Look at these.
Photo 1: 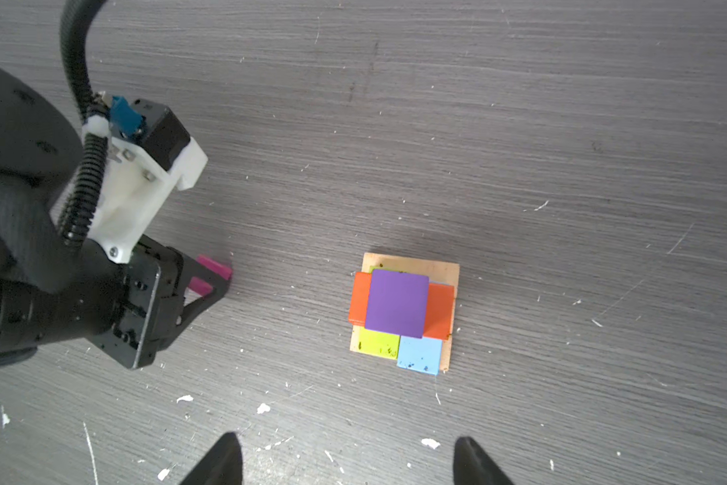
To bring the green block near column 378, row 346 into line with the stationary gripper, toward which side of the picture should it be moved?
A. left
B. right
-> A. left
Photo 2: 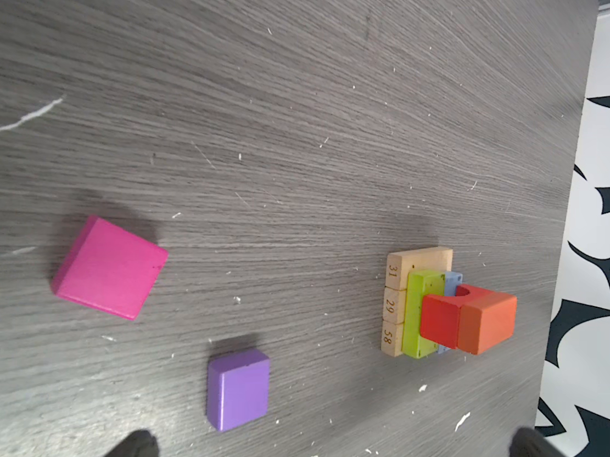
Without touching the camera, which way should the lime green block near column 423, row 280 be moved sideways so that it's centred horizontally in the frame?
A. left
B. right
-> A. left
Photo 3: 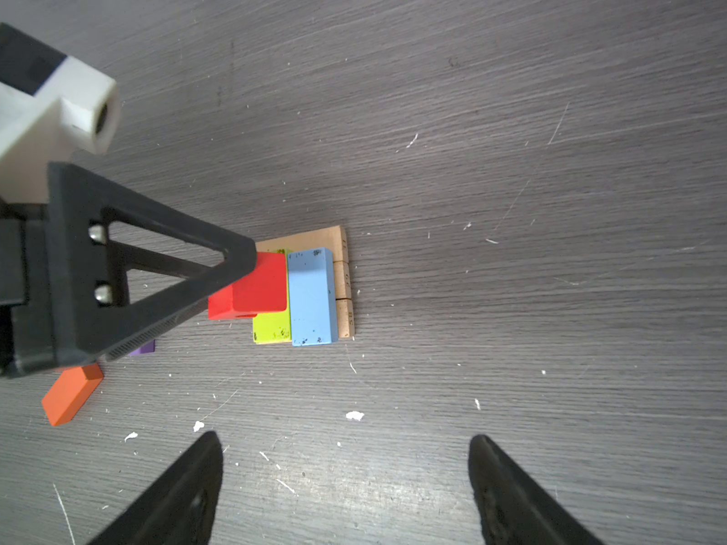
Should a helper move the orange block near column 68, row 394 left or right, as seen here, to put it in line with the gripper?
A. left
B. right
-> B. right
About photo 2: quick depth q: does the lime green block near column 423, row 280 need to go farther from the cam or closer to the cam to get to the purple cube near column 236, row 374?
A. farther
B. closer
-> B. closer
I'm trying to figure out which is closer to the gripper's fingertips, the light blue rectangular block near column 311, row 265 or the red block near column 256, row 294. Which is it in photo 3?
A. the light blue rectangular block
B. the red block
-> B. the red block
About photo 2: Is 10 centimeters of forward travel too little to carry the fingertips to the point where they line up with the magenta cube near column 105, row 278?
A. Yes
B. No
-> B. No
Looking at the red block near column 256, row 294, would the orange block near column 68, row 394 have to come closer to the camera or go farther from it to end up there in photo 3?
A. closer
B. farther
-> A. closer
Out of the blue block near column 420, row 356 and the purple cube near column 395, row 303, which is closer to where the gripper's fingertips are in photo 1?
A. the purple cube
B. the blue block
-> A. the purple cube
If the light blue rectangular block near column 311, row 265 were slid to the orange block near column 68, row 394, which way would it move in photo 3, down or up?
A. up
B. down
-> B. down
